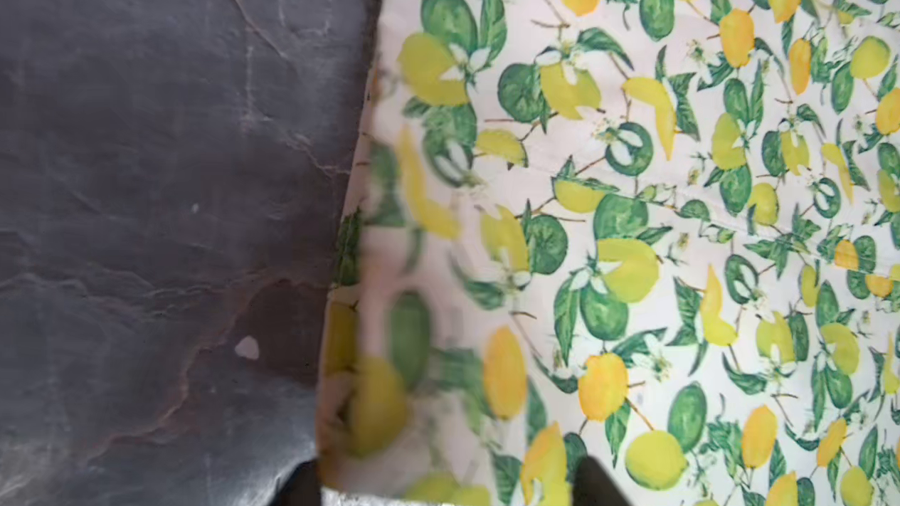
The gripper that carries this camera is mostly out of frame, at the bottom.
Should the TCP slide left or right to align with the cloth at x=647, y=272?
right
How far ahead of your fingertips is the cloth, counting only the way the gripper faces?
8.7 centimeters
